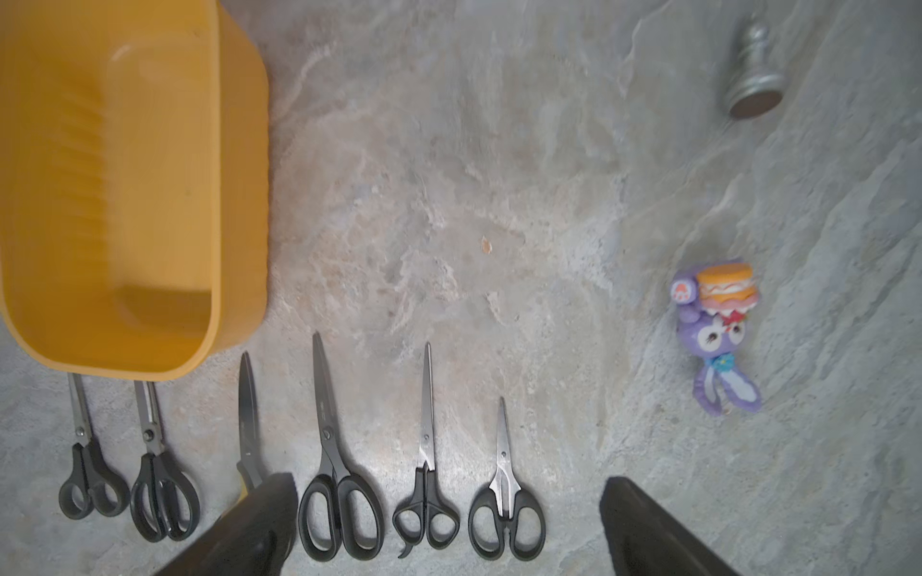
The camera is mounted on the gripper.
From the current fingertip position, the silver chess pawn located at (x=752, y=75) is reached by moving 0.178 m to the right, 0.116 m up and 0.165 m forward.
Centering the tool tip on the purple plush toy located at (x=719, y=339) calls for a sideways translation of 0.168 m to the right.
Looking down the gripper's axis, the fingertips are behind the purple plush toy located at (x=719, y=339) by 0.109 m.
